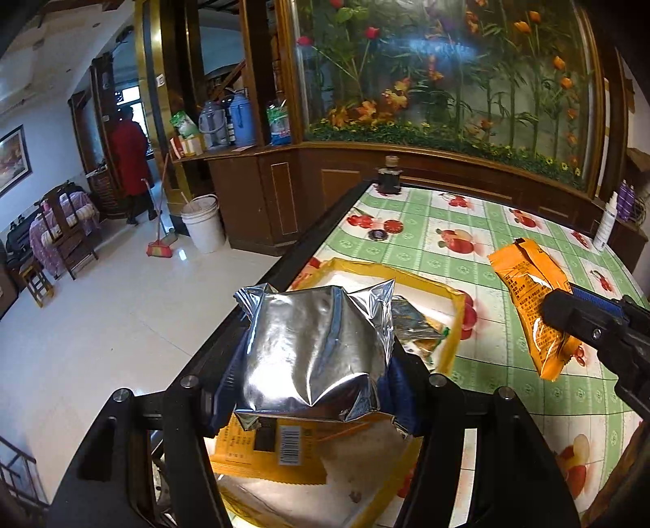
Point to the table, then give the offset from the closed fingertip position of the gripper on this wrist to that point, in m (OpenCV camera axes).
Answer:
[488,228], offset (0.379, -0.117, 0.309)

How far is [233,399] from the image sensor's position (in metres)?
0.083

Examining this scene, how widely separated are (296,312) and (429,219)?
1.517 feet

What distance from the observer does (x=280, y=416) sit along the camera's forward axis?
0.271ft

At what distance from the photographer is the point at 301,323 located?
102 millimetres

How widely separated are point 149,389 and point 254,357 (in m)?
1.287

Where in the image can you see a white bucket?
[203, 228]

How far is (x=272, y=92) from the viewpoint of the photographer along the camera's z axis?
1291mm

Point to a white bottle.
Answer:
[607,228]

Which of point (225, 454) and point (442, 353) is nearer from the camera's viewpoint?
point (225, 454)

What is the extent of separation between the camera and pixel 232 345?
0.317 ft

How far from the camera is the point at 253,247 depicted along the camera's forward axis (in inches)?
69.24

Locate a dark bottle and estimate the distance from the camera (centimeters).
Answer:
[390, 179], 57.2 centimeters

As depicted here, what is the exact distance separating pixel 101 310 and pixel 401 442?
2117 millimetres

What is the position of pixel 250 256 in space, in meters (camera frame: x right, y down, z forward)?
(-0.449, -0.068, 1.760)

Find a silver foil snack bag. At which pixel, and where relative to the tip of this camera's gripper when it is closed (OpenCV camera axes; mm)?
(317, 349), offset (2, -2, -37)

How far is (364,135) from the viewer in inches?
46.94

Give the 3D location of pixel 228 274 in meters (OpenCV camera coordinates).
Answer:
(-0.562, 0.054, 1.621)

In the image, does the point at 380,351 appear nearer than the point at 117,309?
Yes

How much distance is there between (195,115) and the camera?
5.345ft

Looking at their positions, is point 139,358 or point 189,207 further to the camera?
point 189,207

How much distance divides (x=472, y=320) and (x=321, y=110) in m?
1.375

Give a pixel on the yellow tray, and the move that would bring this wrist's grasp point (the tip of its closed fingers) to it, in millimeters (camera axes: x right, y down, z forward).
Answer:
(455, 325), offset (149, 27, 95)
